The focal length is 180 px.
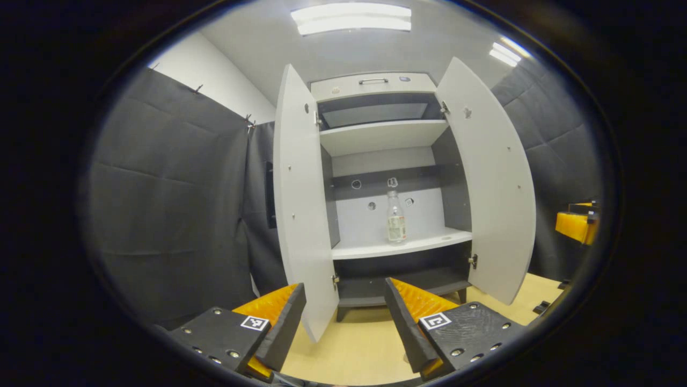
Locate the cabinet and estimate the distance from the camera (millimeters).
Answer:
(375,86), 569 millimeters

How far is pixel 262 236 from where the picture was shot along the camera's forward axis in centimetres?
105.0

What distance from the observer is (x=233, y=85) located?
4.777 ft

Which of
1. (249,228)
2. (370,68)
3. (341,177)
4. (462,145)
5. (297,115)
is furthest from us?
(370,68)

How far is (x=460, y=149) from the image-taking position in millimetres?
478

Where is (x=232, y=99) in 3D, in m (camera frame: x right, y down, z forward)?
(-1.388, -1.384, 1.495)

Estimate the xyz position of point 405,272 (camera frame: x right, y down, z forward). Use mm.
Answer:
(287, 399, 678)

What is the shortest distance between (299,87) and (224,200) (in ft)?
3.03

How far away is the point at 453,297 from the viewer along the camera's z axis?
0.49 m

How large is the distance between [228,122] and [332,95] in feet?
3.28

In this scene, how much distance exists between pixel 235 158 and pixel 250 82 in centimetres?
198.6

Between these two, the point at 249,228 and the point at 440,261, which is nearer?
the point at 440,261

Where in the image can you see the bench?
[354, 349]

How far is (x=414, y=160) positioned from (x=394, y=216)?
0.40 m

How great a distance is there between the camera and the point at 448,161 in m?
0.60

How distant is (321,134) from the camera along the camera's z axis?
0.60m

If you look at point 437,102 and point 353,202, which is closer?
point 437,102

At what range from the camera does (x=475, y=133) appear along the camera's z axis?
367mm

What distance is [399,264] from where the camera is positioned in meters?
0.71
